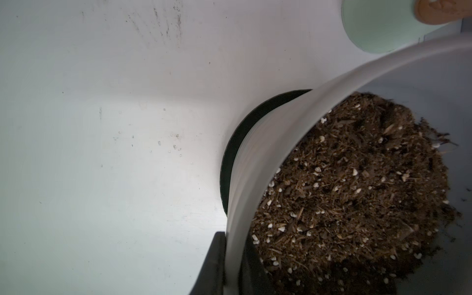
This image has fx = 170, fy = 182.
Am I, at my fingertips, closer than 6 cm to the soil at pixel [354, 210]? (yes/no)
no
